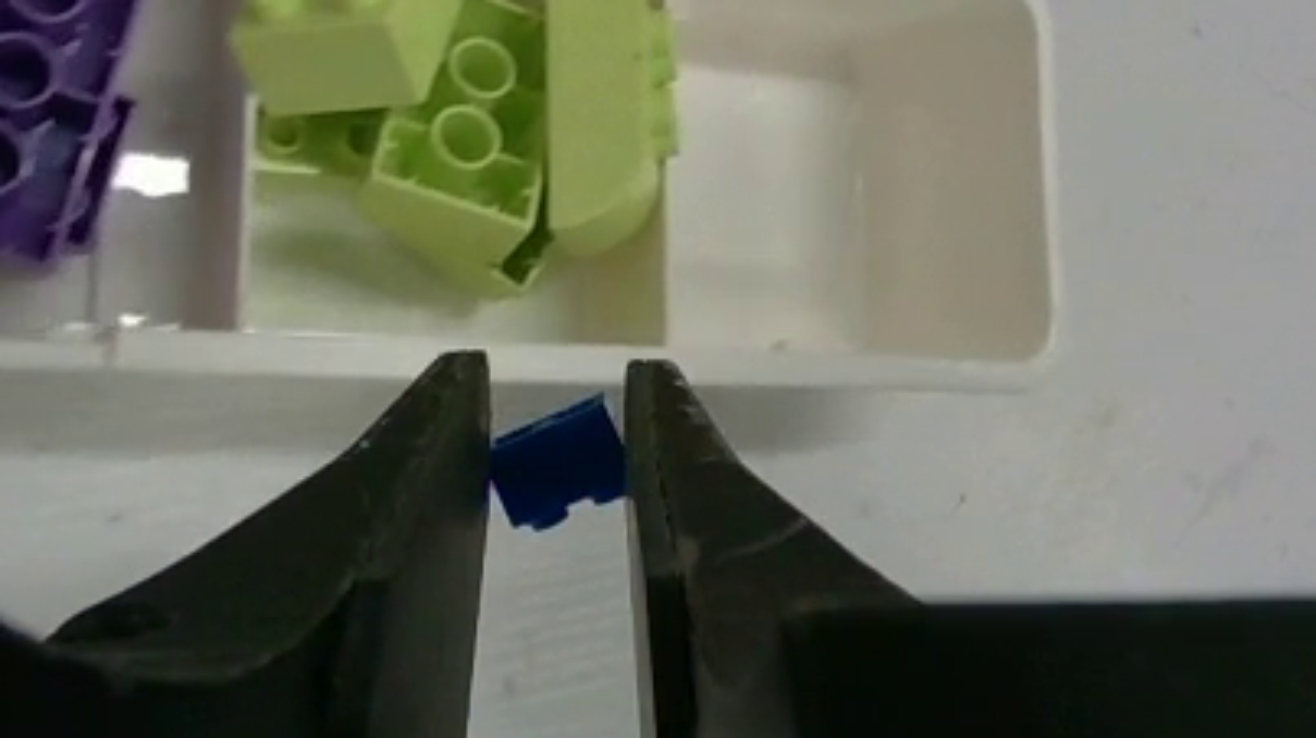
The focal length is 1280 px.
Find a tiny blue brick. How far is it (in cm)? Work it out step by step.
Pixel: (553, 455)
Edge pixels: (539, 419), (574, 507)
Size in the image = √((574 − 539)² + (507 − 419)²) = 95 px
Physical size ≈ 1.0 cm
Depth = focal length × physical size / size in the image = 1280 × 1.0 / 95 = 13.5 cm
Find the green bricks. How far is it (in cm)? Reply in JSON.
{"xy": [442, 83], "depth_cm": 24.5}
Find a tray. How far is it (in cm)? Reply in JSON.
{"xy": [1017, 181], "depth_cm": 29.3}
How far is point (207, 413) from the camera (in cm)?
26.0
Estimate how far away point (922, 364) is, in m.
0.265
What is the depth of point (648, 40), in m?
0.243
